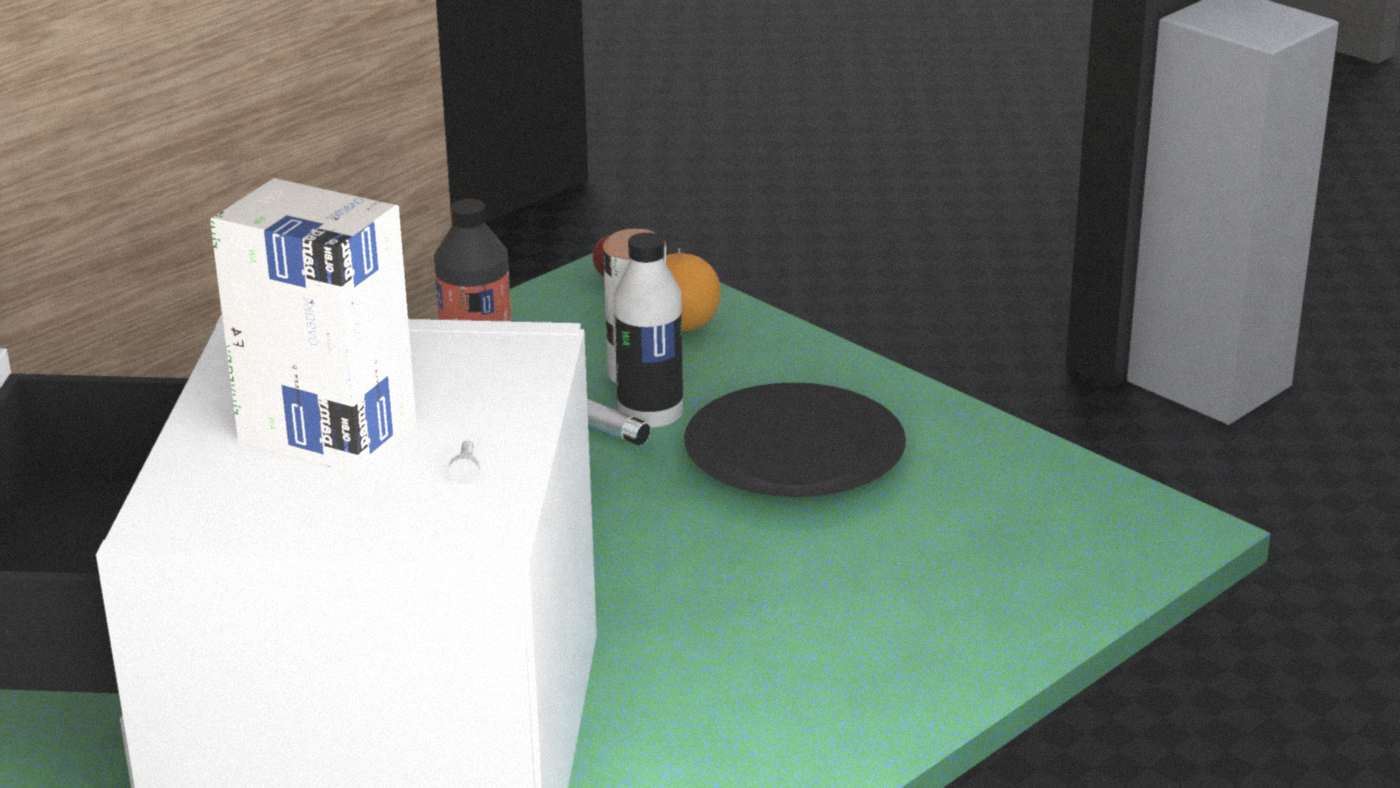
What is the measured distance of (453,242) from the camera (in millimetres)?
2055

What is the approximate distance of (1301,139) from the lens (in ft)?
10.950

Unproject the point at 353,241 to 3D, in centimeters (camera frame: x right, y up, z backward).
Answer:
(-20.4, 9.0, -141.1)

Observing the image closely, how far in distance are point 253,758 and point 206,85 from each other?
977 mm

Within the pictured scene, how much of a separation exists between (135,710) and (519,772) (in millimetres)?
237

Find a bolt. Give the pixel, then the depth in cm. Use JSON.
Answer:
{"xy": [464, 465], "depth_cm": 145.9}

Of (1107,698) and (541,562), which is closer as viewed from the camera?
(541,562)

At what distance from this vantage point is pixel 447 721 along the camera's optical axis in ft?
4.749

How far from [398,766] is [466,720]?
0.191ft

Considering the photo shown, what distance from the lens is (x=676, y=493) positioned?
6.349 feet

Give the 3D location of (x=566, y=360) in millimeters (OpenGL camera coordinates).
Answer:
(-89, 22, -1601)

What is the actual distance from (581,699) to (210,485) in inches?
13.47

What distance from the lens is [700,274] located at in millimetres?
2137

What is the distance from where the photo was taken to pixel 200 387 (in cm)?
157.5

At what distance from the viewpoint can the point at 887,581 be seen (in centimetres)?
182.3

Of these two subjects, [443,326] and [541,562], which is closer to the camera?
[541,562]

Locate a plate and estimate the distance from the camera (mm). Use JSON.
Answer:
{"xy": [795, 439], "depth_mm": 1998}

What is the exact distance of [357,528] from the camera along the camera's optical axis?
4.679 ft

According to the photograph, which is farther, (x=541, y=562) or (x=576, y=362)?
(x=576, y=362)
